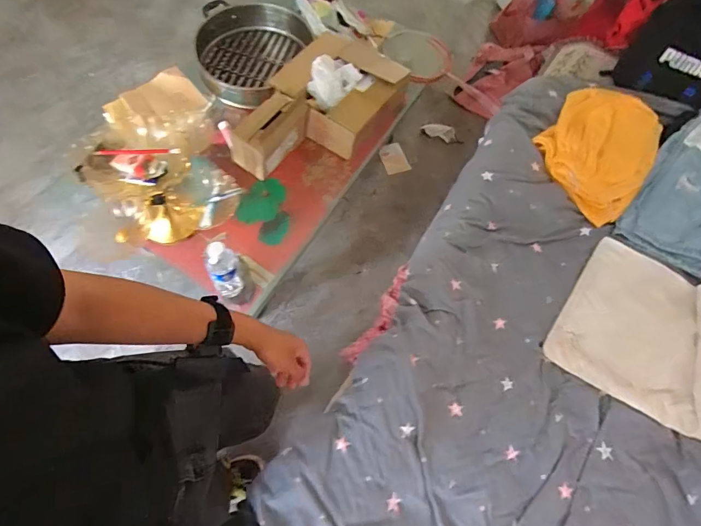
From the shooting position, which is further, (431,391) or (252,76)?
(252,76)

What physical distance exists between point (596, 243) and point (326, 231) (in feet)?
2.596

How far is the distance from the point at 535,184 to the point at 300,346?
2.754 ft

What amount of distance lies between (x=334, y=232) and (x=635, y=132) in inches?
35.35

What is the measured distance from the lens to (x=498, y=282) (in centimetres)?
103.4

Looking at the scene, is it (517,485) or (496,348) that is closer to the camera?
(517,485)

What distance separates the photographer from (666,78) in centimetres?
127.6

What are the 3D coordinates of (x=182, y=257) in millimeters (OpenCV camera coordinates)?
(-509, -18, 1204)

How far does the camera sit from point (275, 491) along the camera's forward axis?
0.845 meters

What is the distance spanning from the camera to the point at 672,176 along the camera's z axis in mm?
1130

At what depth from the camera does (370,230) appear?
1.569 m

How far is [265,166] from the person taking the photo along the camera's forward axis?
106.8cm

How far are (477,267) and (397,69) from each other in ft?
1.964

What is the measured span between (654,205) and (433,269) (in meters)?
0.606

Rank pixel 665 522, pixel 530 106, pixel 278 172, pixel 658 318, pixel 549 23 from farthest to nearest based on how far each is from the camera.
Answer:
pixel 549 23, pixel 278 172, pixel 530 106, pixel 658 318, pixel 665 522

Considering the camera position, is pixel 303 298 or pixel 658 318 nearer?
pixel 658 318

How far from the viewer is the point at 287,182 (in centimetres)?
138.4

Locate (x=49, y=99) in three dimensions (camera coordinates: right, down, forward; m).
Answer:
(-1.189, -0.645, 1.490)

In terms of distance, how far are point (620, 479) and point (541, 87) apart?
1018mm

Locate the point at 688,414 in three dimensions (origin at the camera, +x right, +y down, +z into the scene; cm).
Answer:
(65.9, 29.3, 91.0)

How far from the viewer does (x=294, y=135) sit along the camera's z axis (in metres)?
1.021

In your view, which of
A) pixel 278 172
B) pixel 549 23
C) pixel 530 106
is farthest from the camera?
pixel 549 23

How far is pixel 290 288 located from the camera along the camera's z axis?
1484 mm
